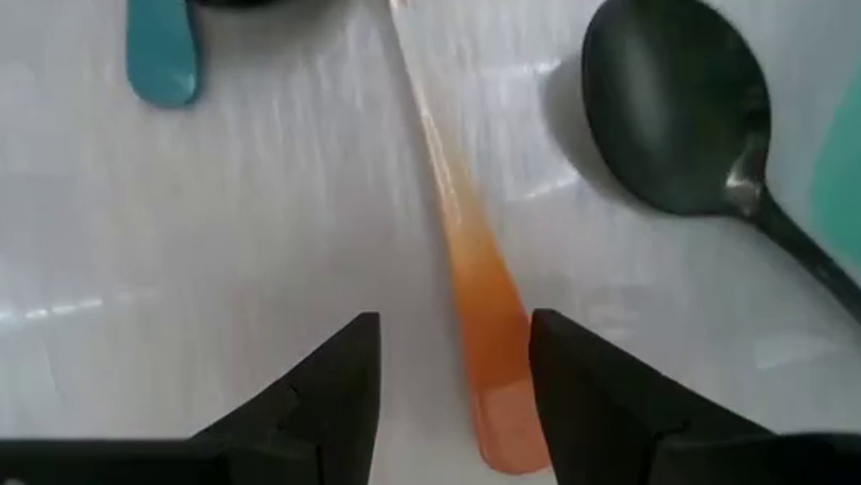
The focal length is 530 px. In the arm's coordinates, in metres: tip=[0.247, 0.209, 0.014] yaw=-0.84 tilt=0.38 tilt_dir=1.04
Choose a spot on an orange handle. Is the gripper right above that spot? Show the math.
Orange handle: at (490, 349)
Where the gripper would land: (451, 326)
Gap right in the image ≈ 0.009 m
Gap up in the image ≈ -0.004 m
Image right, in the arm's axes = (cos(yaw), sin(yaw)) = (cos(-0.84), sin(-0.84)) = (0.667, -0.745)
Image up, in the arm's axes = (-sin(yaw), cos(yaw)) = (0.745, 0.667)
Move = gap right × image right + gap up × image up = 0.009 × (0.667, -0.745) + (-0.004) × (0.745, 0.667) = (0.003, -0.009) m
Goal = tip + move = (0.247, 0.209) + (0.003, -0.009) = (0.250, 0.200) m
Distance to move = √(0.003² + (-0.009)²) = 0.009 m
Lined up (within 0.02 m)? 0.009 < 0.02, so yes
